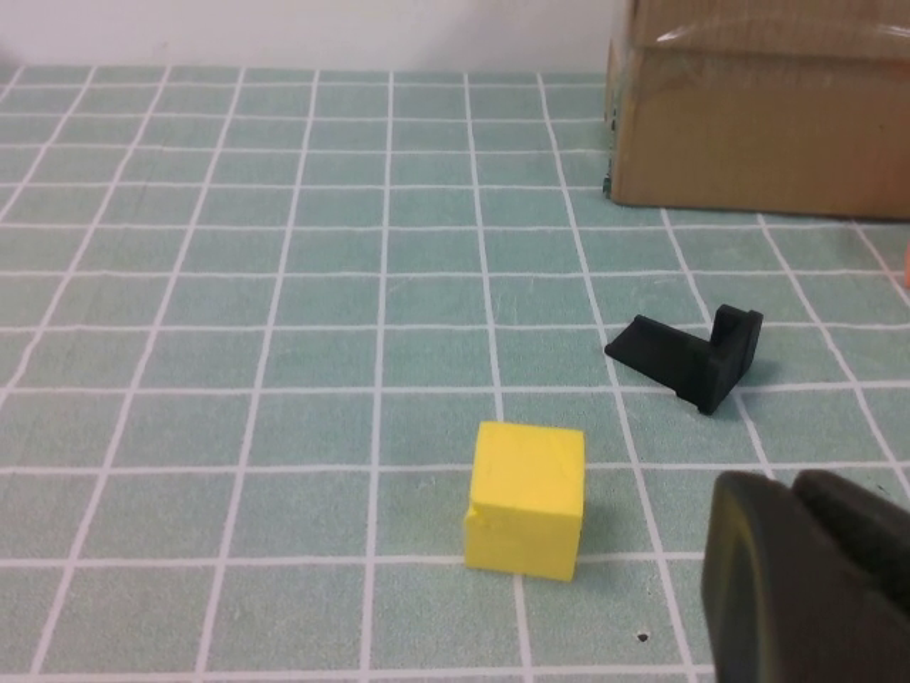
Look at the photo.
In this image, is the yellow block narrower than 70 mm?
Yep
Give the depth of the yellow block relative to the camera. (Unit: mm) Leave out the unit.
260
